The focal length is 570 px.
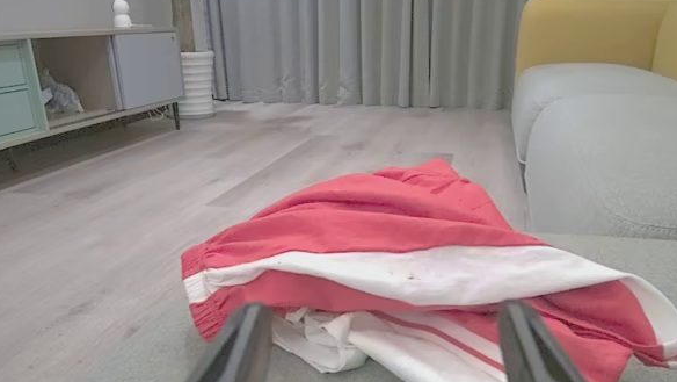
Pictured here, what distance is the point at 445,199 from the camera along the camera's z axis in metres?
0.359

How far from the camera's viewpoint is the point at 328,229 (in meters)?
0.326

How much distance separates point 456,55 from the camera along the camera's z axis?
3.689 m

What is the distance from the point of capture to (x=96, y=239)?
5.145 feet

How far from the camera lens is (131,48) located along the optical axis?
2650 mm

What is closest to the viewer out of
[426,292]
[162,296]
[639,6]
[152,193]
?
[426,292]

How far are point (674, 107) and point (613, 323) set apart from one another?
1.216 m

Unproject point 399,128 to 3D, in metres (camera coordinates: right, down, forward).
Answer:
(0.327, -0.324, 3.062)

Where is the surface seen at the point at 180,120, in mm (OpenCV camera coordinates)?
(-866, -379, 3304)

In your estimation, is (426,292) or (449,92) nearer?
(426,292)

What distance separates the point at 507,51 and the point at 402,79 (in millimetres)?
674

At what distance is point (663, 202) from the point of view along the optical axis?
668 millimetres

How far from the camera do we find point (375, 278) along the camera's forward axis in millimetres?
289

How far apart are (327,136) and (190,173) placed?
87.5cm

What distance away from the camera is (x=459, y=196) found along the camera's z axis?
359 mm

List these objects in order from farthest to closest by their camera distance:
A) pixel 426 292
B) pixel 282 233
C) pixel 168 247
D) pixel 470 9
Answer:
pixel 470 9 > pixel 168 247 > pixel 282 233 > pixel 426 292

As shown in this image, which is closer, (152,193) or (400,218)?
(400,218)

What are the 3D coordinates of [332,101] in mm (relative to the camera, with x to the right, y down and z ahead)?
(-32, -586, 3951)

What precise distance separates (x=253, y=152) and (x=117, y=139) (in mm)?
761

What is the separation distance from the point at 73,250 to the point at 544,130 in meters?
1.224

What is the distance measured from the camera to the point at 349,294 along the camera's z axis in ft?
0.982

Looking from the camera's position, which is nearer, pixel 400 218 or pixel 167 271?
pixel 400 218

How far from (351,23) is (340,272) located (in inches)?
144.48
